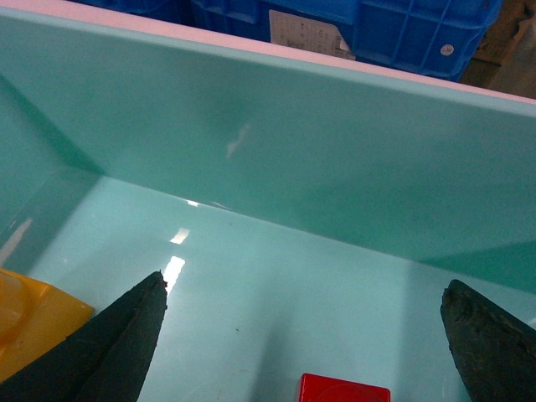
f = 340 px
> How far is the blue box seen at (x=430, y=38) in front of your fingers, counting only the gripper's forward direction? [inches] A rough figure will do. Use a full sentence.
In the pointing direction, the distance still to close between the jaws and the blue box seen at (x=430, y=38) is 10 inches.
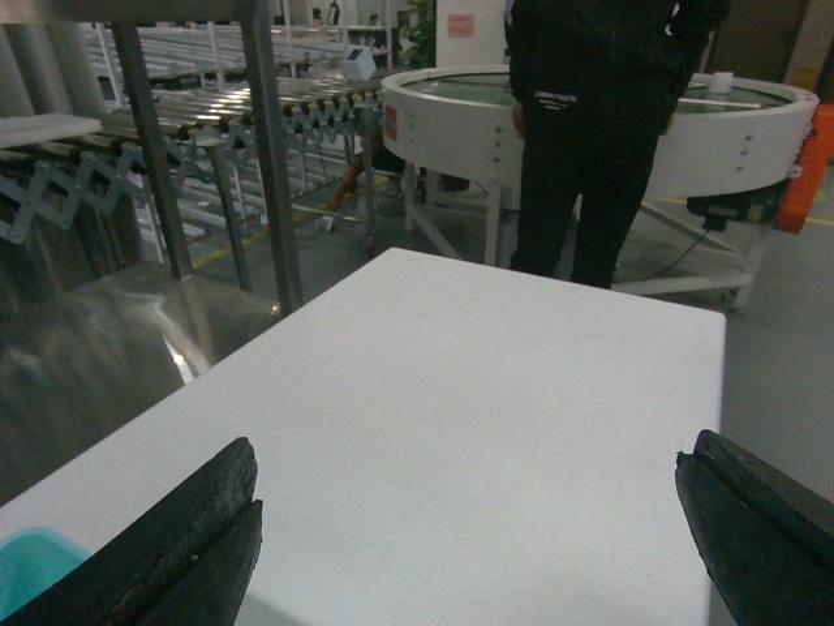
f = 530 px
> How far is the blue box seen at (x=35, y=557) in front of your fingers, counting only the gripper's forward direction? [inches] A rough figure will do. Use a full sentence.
In the pointing direction, the distance still to close between the jaws and the blue box seen at (x=35, y=557) is 4 inches.
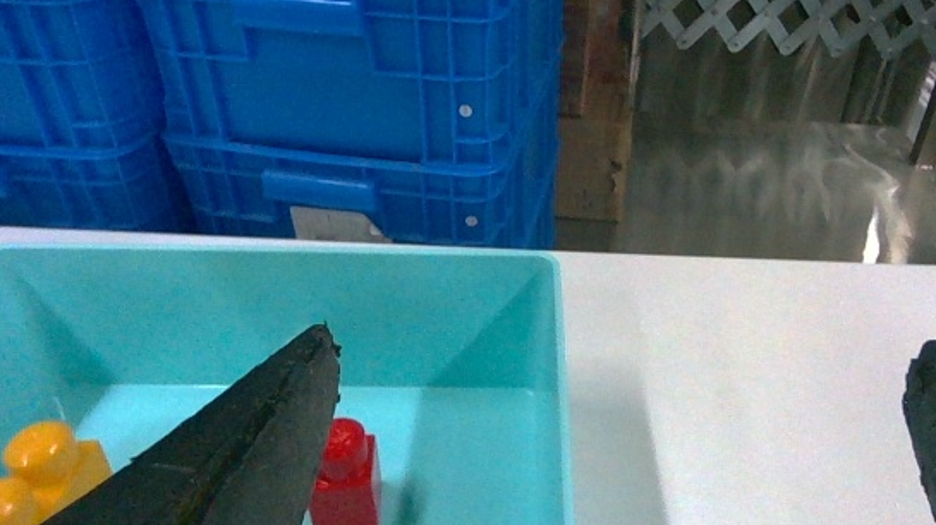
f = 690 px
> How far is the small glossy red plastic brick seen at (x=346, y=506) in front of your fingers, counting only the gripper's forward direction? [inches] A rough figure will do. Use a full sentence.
In the pointing direction, the distance still to close between the jaws and the small glossy red plastic brick seen at (x=346, y=506) is 5 inches.
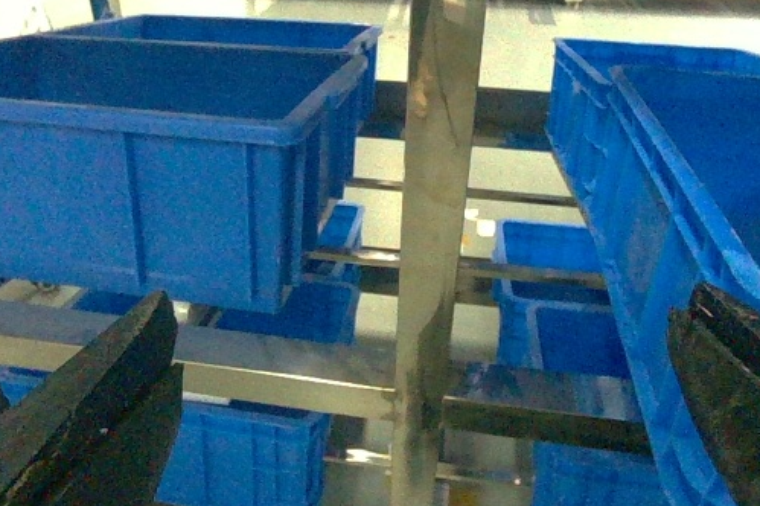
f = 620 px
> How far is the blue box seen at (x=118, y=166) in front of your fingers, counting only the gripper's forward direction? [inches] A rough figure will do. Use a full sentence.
In the pointing direction, the distance still to close between the jaws and the blue box seen at (x=118, y=166) is 14 inches.
